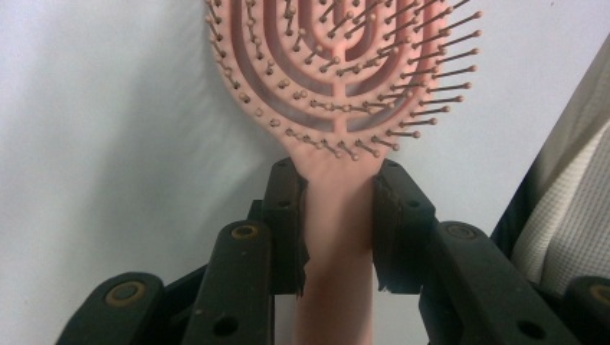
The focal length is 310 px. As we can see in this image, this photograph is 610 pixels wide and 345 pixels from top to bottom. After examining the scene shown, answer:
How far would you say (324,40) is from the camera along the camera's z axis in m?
0.074

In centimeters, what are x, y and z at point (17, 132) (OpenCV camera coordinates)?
(-9.1, -1.3, 9.8)

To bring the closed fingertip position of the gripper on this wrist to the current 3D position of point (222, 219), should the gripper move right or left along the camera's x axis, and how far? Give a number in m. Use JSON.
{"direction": "left", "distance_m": 0.039}

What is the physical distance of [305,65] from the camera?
2.93 inches

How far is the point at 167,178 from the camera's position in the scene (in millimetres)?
106

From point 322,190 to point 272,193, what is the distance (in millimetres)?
15

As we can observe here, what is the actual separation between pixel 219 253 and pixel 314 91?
0.146ft

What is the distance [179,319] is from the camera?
0.061 metres

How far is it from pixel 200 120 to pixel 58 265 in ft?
0.232

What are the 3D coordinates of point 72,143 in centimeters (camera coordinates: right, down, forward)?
(-7.5, -1.0, 10.0)

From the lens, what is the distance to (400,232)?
7.3cm

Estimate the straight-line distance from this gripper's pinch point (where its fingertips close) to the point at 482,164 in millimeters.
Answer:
58

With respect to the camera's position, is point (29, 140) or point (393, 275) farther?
point (29, 140)

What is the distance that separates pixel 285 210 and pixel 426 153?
2.59 inches

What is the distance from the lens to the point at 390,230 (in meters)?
0.076

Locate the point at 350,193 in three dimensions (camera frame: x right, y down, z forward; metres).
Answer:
(0.013, 0.006, 0.087)

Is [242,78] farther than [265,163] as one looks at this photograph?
No

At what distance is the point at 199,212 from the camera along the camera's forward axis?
109mm

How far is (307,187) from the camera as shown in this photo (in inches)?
3.46

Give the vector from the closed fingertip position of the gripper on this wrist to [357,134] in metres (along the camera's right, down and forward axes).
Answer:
(0.004, -0.012, -0.028)

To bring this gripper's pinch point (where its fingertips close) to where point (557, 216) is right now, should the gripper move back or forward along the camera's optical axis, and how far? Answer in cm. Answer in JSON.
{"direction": "forward", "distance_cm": 4.1}

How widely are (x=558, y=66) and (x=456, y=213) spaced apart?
0.065 metres

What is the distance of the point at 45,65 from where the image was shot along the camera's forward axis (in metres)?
0.096

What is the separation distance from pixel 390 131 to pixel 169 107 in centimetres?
7.0

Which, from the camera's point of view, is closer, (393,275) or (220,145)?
(393,275)
